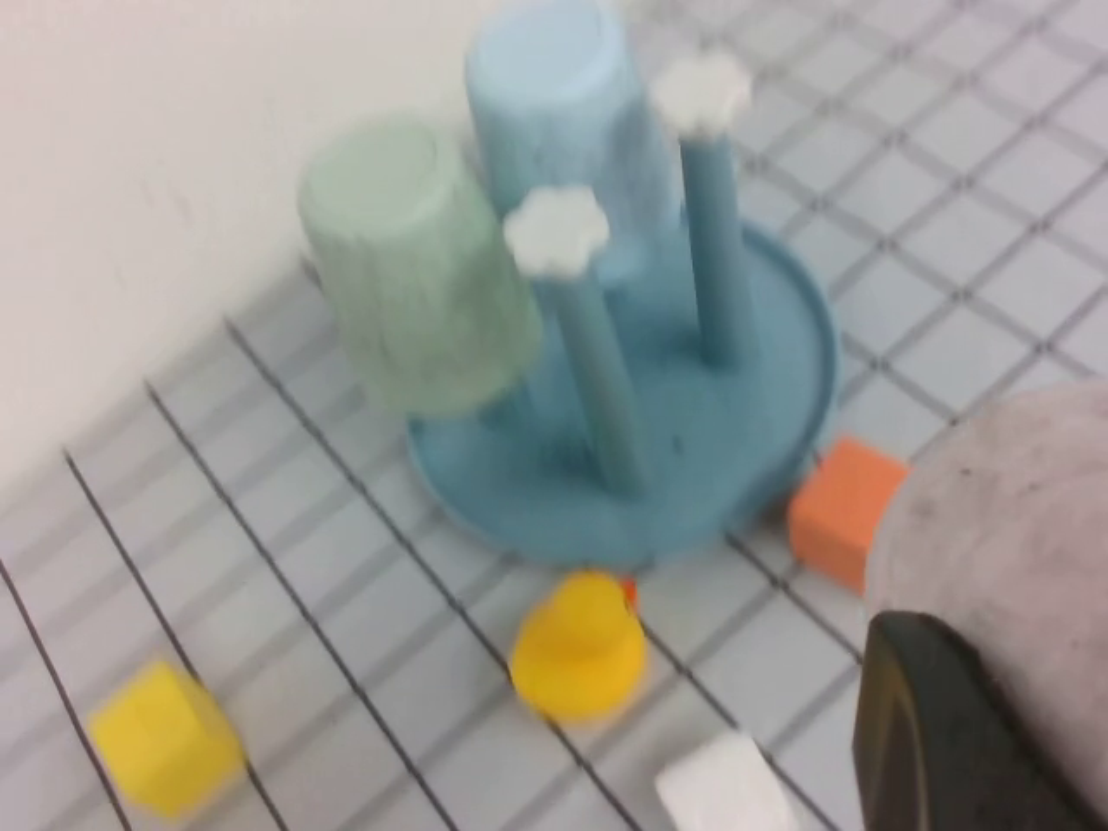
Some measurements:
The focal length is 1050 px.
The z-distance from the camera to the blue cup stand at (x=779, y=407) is 17.4 inches.
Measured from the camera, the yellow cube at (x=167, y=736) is 15.1 inches away.
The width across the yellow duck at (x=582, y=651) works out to 2.0 inches.
